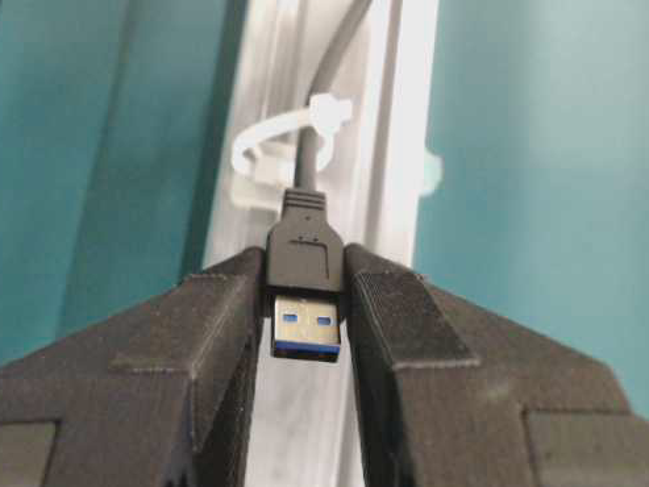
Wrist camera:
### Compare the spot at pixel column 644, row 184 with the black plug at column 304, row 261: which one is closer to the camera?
the black plug at column 304, row 261

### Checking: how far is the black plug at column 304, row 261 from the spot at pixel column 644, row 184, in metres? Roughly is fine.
0.17 m

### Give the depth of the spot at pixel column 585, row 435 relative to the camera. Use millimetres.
75 mm

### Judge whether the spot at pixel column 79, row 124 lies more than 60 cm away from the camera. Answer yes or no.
no

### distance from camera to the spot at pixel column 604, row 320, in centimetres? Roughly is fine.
27 cm

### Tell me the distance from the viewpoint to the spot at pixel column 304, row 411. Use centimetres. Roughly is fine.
23 cm

